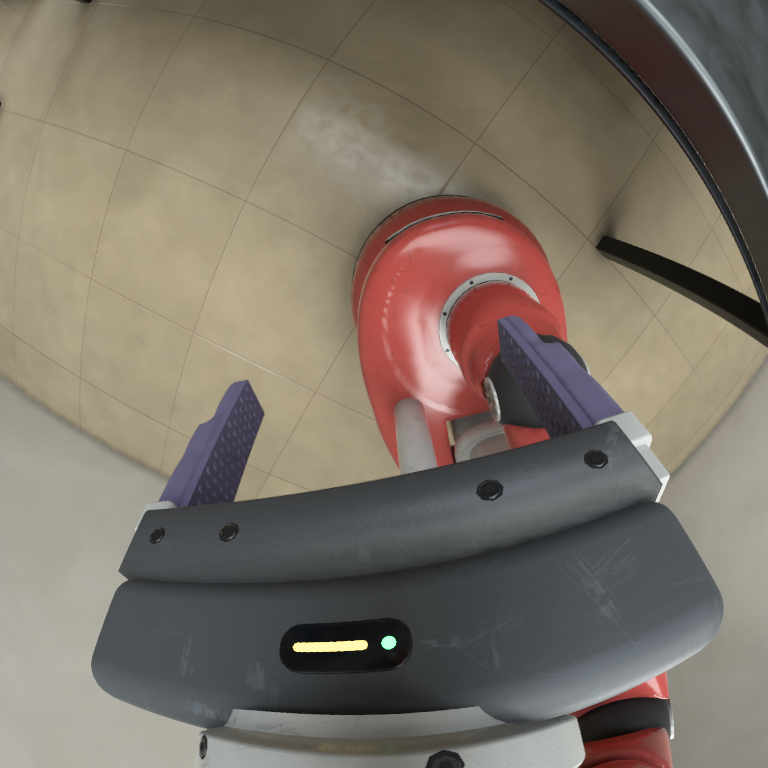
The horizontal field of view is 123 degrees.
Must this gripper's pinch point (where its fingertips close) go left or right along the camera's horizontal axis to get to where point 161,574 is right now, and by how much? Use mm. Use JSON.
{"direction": "left", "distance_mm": 40}

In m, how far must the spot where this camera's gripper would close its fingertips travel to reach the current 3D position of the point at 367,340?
0.382

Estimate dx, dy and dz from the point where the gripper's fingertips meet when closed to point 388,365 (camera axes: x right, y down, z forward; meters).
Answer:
(0.012, -0.022, 0.397)

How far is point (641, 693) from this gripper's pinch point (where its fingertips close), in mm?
335

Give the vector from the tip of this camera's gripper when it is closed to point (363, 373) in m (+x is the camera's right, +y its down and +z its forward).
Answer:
(-0.028, -0.010, 0.414)

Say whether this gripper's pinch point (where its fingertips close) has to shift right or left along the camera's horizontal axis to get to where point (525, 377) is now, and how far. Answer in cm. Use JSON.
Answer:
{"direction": "right", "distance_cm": 5.5}

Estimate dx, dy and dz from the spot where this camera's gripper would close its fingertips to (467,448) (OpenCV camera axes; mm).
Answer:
(145, 115, 434)

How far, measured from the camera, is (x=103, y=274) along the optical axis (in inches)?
31.21

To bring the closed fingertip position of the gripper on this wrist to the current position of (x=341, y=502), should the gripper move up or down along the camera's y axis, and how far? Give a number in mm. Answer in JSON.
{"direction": "down", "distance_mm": 29}

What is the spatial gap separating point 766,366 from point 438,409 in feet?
6.028

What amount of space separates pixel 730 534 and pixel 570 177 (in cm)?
160.4

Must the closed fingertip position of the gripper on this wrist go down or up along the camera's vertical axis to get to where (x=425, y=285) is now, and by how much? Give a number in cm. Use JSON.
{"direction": "up", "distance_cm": 13.1}

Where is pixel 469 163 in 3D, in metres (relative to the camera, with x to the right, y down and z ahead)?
(0.202, -0.522, 0.721)

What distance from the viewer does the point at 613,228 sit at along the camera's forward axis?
0.795m

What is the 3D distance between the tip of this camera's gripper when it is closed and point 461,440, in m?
0.470

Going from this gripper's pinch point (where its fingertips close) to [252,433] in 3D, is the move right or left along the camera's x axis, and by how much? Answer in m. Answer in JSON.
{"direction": "left", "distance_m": 0.051}

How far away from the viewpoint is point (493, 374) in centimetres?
36.0

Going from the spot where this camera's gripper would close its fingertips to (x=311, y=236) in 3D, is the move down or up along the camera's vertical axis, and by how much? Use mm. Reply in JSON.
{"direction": "up", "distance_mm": 349}

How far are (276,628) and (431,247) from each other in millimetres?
478

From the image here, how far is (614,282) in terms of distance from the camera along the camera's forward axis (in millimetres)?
879
